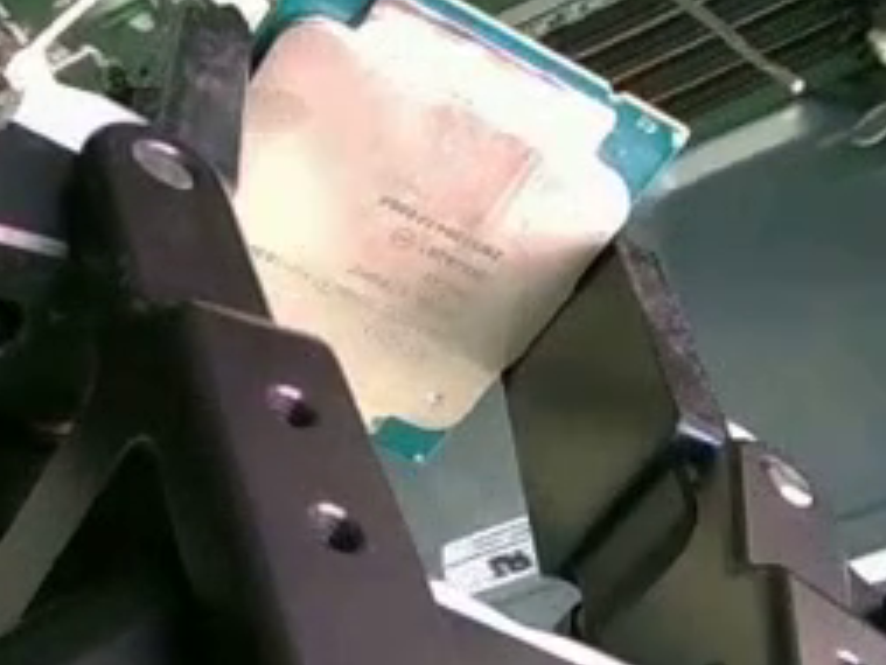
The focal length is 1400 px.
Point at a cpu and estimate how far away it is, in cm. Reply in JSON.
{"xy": [428, 211], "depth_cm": 14.4}
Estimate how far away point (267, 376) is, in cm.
8.8
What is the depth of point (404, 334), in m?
0.153
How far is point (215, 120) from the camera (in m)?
0.127
